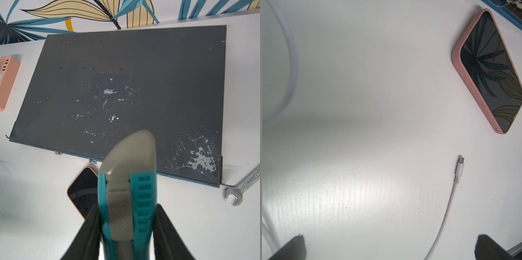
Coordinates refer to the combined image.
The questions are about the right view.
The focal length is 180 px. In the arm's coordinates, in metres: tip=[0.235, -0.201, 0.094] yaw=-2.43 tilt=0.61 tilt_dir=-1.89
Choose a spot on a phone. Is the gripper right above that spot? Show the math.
Phone: at (489, 72)
Spot straight below the gripper: (345, 187)
Gap right in the image ≈ 0.184 m
Gap up in the image ≈ 0.107 m
Image right, in the arm's axes = (cos(yaw), sin(yaw)) = (cos(-2.43), sin(-2.43)) = (-0.757, -0.653)
Image up, in the arm's axes = (-sin(yaw), cos(yaw)) = (0.653, -0.757)
Move = gap right × image right + gap up × image up = 0.184 × (-0.757, -0.653) + 0.107 × (0.653, -0.757) = (-0.069, -0.201) m
Target = tip + move = (0.235, -0.201) + (-0.069, -0.201) = (0.166, -0.402) m
Length of the move = √((-0.069)² + (-0.201)²) = 0.213 m
Lined up (within 0.02 m)? 0.213 ≥ 0.02, so no
